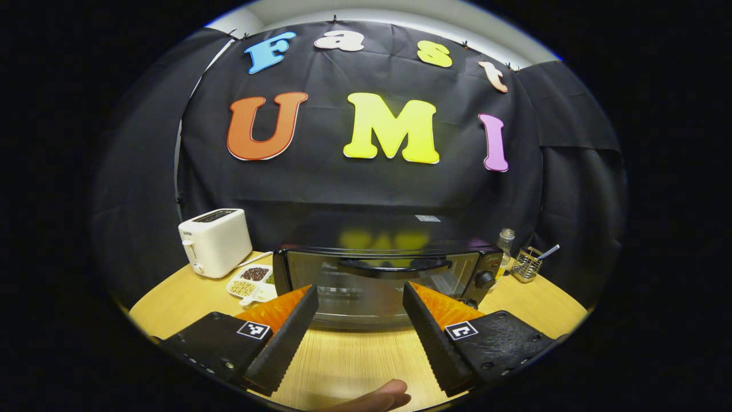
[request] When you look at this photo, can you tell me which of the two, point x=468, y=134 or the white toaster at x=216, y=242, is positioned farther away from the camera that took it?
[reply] point x=468, y=134
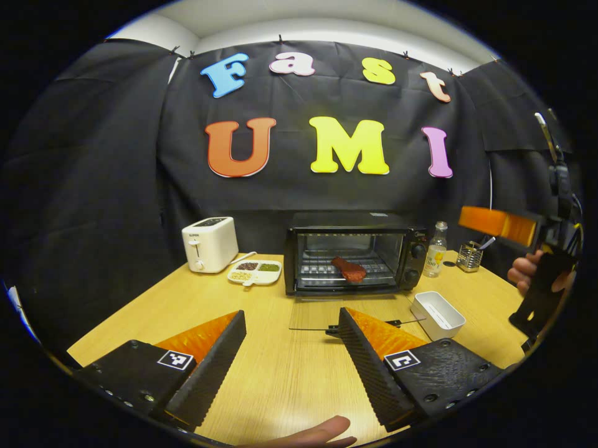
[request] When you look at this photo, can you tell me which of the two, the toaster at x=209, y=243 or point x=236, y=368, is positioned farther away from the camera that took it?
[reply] the toaster at x=209, y=243
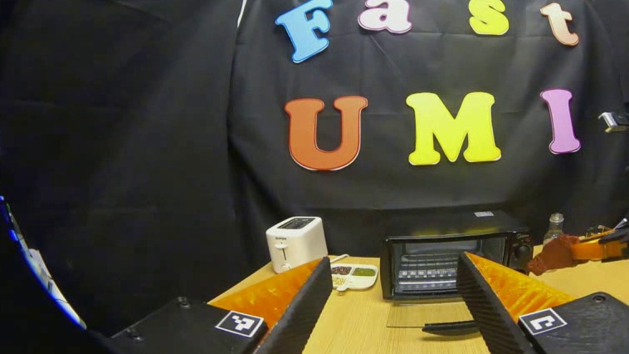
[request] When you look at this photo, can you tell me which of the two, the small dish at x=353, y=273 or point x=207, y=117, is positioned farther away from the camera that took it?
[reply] point x=207, y=117
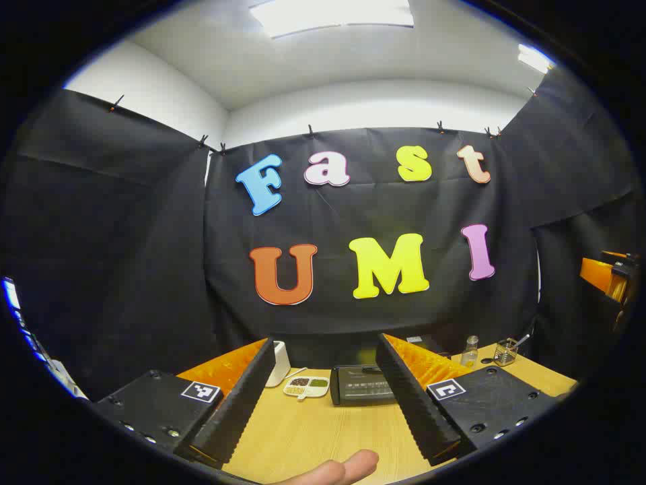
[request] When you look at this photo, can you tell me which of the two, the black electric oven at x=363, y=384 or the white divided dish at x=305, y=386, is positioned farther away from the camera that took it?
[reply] the white divided dish
